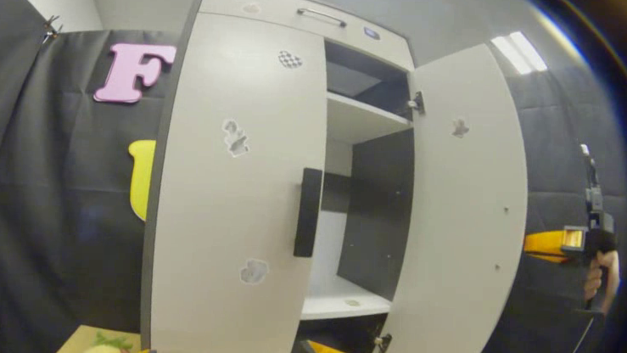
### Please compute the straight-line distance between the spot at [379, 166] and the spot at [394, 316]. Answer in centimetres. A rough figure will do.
Estimated: 46 cm.

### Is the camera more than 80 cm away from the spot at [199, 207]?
No.

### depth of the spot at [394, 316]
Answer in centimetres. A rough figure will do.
58 cm.

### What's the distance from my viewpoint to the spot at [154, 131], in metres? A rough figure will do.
0.84 m.

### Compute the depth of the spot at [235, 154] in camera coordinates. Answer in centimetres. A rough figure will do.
About 44 cm from the camera.

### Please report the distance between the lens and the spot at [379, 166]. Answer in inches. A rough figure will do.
About 31 in from the camera.

